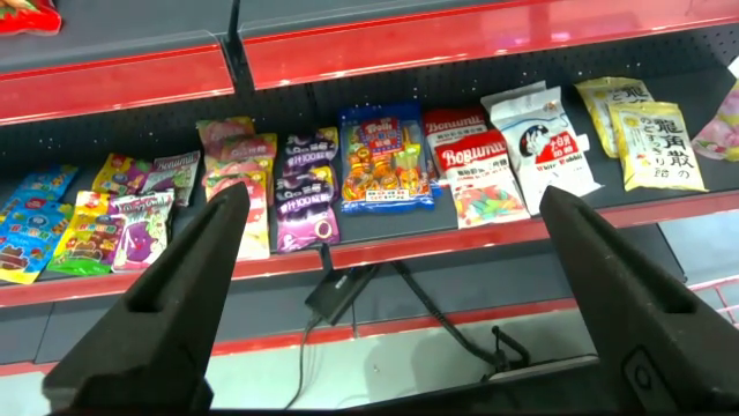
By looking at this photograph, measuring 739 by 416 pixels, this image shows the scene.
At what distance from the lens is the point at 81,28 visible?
32.8cm

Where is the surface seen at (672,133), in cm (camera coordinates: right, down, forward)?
(54.0, -15.2, 65.4)

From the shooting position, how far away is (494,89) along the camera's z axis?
2.416ft

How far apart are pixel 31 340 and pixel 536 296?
1.42 metres

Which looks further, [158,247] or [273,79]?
[158,247]

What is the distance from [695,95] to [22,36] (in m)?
1.02

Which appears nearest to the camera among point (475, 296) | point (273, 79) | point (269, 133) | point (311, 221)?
point (273, 79)

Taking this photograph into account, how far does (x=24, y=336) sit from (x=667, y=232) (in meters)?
1.84

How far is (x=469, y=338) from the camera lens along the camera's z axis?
0.99 m

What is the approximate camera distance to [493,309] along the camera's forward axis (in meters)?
0.96

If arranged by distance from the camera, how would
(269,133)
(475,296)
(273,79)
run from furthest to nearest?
(475,296) > (269,133) > (273,79)

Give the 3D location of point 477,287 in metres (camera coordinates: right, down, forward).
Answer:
(0.287, 0.179, 0.979)

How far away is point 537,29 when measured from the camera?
0.30 m

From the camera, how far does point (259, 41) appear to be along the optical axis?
0.30m

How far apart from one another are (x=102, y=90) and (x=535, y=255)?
3.193 feet

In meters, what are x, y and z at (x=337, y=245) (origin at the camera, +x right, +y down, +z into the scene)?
(-0.050, 0.045, 0.626)

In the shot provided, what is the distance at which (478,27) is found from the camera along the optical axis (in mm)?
296

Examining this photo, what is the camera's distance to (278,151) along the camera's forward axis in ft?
2.36

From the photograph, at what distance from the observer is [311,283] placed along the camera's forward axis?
0.99 metres

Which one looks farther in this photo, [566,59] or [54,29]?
[566,59]

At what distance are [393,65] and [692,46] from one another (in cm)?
73.4

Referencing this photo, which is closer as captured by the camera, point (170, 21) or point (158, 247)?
point (170, 21)

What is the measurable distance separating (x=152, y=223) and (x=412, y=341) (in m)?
0.70
